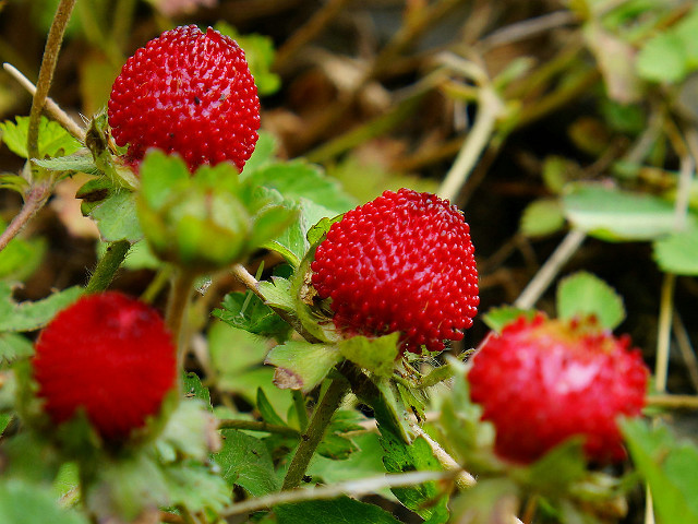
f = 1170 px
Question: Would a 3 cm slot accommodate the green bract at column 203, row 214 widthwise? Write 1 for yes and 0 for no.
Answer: 1

